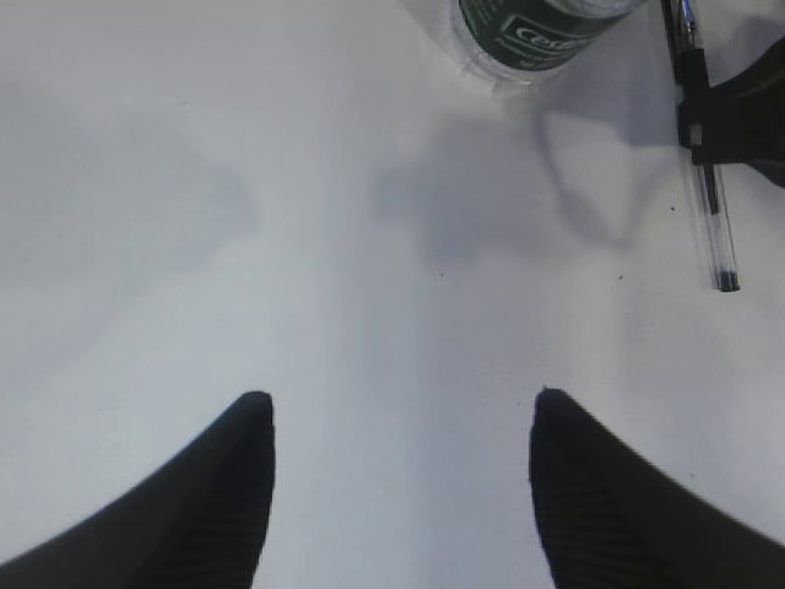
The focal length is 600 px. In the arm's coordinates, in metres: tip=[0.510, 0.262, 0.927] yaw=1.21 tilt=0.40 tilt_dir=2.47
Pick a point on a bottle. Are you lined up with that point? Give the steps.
Bottle: at (540, 30)
Going straight down, the gripper lands at: (356, 348)
Offset right in the picture ≈ 0.057 m
Offset up in the picture ≈ 0.116 m
Picture right, in the arm's axes = (cos(yaw), sin(yaw)) = (cos(1.21), sin(1.21)) = (0.353, 0.936)
Picture up, in the arm's axes = (-sin(yaw), cos(yaw)) = (-0.936, 0.353)
Move = offset right × picture right + offset up × picture up = 0.057 × (0.353, 0.936) + 0.116 × (-0.936, 0.353) = (-0.088, 0.094) m
Goal = tip + move = (0.510, 0.262) + (-0.088, 0.094) = (0.422, 0.356) m
Length of the move = √((-0.088)² + 0.094²) = 0.129 m
Lined up (within 0.02 m)? 0.129 ≥ 0.02, so no
